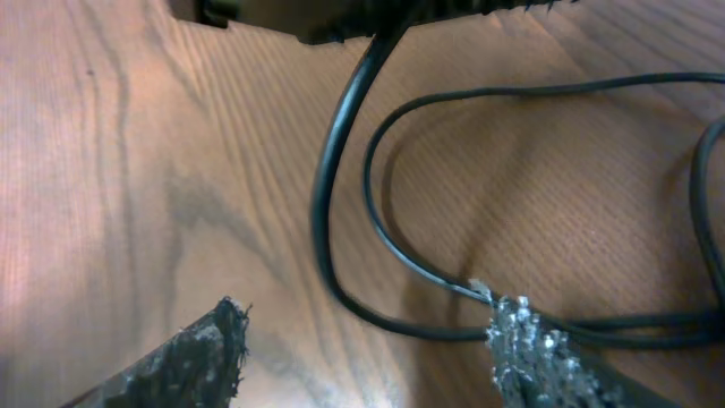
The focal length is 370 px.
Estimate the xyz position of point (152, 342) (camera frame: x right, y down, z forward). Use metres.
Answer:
(-0.104, 0.070, 0.183)

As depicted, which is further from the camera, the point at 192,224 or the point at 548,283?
the point at 192,224

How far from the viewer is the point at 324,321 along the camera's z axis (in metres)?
0.17

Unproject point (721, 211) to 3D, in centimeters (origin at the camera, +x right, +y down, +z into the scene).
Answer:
(14.3, 0.4, 14.4)

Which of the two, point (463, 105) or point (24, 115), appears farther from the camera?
point (24, 115)

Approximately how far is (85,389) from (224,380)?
150 millimetres

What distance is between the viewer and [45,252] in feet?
0.76

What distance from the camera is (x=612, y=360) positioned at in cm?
13.1

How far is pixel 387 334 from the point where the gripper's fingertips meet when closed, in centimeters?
6.5

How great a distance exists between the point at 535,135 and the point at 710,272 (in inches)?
3.39

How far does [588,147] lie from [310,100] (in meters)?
0.15

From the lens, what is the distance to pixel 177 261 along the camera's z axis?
0.661 ft

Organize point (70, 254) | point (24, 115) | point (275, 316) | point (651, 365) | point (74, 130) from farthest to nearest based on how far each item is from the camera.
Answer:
point (24, 115) → point (74, 130) → point (70, 254) → point (275, 316) → point (651, 365)

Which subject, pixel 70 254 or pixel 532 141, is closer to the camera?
pixel 532 141

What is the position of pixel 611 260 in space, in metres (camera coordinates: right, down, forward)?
(0.101, 0.023, 0.146)

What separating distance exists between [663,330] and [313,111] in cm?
19.6

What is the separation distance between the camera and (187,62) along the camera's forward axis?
28.7cm

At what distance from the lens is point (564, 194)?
16.3 centimetres

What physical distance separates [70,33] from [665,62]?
0.49m

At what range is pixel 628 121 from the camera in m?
0.17

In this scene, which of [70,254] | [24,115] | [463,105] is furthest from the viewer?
[24,115]

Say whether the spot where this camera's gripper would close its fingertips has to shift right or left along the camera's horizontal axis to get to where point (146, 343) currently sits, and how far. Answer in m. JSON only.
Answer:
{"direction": "left", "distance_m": 0.106}

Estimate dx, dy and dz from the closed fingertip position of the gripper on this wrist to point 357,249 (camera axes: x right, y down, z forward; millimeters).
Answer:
(-1, -12, 82)

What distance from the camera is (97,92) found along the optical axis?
0.992 ft

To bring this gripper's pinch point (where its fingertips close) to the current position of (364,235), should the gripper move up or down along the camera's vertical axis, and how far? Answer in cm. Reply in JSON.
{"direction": "up", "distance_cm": 1.9}

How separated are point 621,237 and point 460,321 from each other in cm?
7.4

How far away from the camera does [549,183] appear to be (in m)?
0.17
